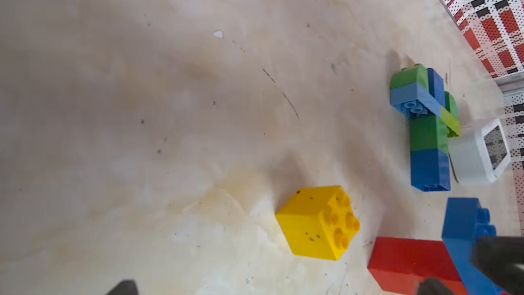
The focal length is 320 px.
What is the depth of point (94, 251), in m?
0.142
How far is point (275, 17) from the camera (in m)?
0.257
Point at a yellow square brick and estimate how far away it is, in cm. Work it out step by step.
Location: (317, 221)
Edge pixels: (287, 239), (352, 209)
Span in pixels = √((352 - 287)² + (239 - 209)²) = 72 px
Real span ≈ 4.8 cm
Distance from the camera = focal length · real span / span in pixels = 320 · 4.8 / 72 = 21.3 cm
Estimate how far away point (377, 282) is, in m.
0.287
